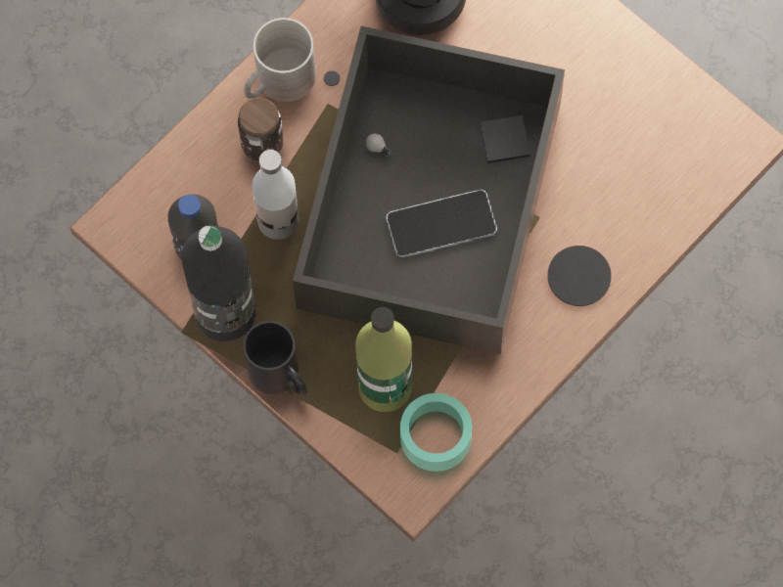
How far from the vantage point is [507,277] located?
3.88 meters

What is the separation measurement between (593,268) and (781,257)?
31.13 inches

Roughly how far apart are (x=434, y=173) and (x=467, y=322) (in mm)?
289

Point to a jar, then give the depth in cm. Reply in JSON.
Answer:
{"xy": [259, 127], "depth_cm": 398.6}

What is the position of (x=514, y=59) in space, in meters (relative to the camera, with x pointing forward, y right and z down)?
(3.995, 0.176, -0.335)

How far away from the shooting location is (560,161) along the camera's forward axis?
13.361 feet

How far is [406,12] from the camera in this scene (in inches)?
162.04

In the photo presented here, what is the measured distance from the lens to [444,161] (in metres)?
4.07

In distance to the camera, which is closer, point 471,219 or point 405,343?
point 405,343

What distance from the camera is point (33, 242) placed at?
15.533ft

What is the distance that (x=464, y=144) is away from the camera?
13.382 feet

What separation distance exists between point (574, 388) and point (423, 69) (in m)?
0.78

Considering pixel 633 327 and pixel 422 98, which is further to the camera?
pixel 633 327

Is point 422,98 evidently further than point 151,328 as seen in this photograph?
No

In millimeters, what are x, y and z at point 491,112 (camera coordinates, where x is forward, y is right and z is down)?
(4095, 147, -266)

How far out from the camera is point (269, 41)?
13.420 ft

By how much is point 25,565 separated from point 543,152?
1196 mm

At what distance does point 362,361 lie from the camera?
12.385ft
